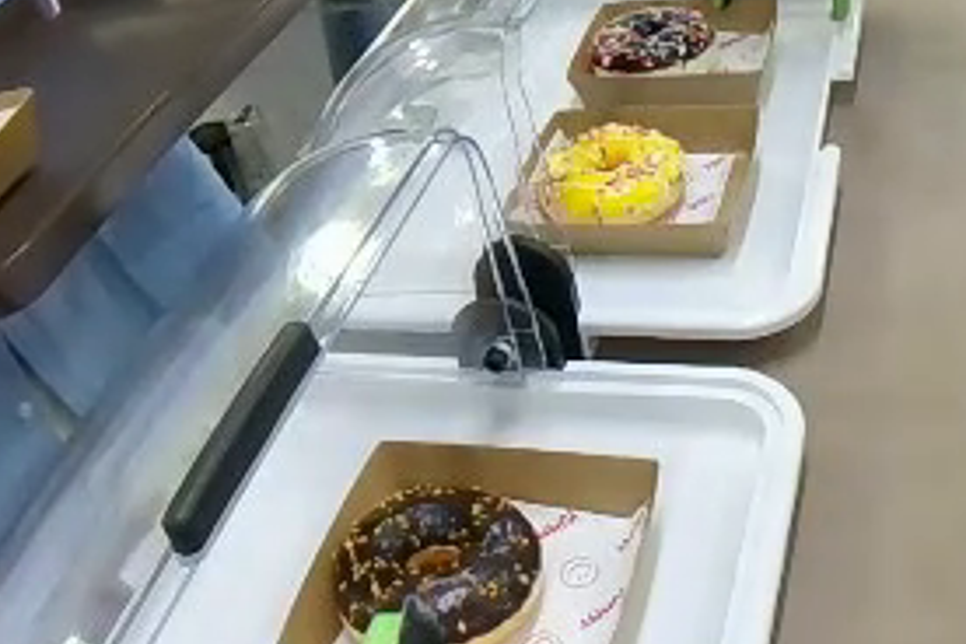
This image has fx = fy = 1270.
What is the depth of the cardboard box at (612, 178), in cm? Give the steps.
Physical size ≈ 14.3 cm
Endpoints: (524, 175), (755, 184)
Size in the image = √((755 - 524)² + (184 - 175)²) = 231 px
Depth = focal length × physical size / size in the image = 1270 × 14.3 / 231 = 78.6 cm
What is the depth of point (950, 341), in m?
0.664
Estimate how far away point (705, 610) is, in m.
0.526
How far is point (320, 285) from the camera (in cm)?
44.0
